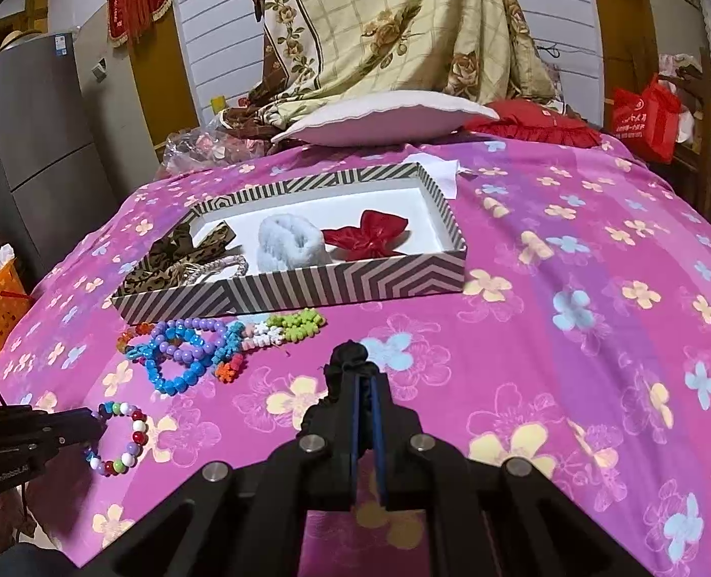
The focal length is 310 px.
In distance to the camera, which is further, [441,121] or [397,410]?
[441,121]

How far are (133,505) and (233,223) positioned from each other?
1.189 feet

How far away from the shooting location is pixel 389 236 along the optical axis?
0.27 metres

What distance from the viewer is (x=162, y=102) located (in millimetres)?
1081

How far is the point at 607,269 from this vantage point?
21.5 centimetres

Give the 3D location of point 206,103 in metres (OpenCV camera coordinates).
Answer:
(-0.672, -0.843, 1.101)

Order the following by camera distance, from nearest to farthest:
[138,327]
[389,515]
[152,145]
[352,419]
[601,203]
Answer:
[352,419]
[389,515]
[138,327]
[601,203]
[152,145]

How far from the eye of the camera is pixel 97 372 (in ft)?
0.70

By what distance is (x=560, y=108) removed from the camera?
762 mm

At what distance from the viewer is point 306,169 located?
0.57 meters

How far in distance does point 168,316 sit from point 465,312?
0.824 ft

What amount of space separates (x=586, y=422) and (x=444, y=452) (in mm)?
117

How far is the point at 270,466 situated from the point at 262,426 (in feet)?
0.35

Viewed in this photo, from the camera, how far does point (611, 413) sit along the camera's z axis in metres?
0.12

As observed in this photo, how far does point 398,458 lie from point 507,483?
0.03 m

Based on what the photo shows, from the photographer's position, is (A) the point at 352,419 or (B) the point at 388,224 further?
(B) the point at 388,224

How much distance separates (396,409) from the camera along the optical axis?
0.314ft

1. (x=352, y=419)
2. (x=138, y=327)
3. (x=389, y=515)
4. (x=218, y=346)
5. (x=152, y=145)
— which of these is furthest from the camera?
(x=152, y=145)

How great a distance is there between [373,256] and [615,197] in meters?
0.40

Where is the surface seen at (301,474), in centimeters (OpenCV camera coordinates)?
(-1.3, 4.5, 6.5)

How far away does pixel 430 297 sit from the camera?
22.5 centimetres

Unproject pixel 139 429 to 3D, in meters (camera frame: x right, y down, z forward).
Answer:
(-0.150, 0.095, 0.159)

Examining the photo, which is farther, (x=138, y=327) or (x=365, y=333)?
(x=138, y=327)
